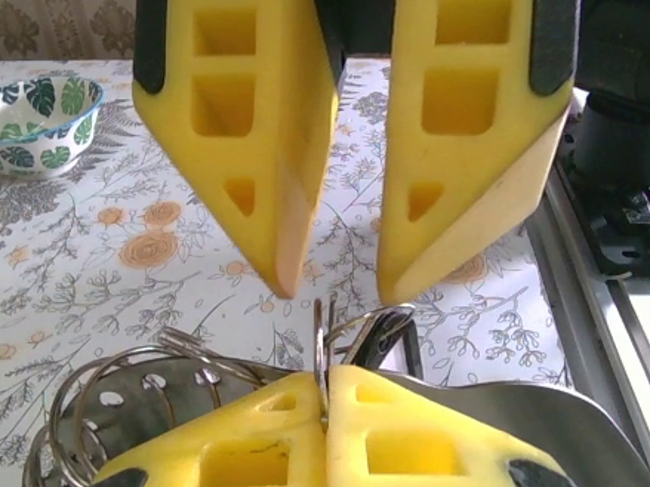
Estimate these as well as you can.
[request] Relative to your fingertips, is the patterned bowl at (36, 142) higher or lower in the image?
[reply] The patterned bowl at (36, 142) is higher in the image.
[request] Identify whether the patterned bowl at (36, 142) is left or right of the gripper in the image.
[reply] Left.
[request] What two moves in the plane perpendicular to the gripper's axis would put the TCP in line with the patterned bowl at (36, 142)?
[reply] It's 211 millimetres to the left and 84 millimetres down.
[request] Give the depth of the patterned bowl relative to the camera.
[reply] The depth is 428 millimetres.
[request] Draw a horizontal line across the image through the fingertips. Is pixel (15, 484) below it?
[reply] Yes.
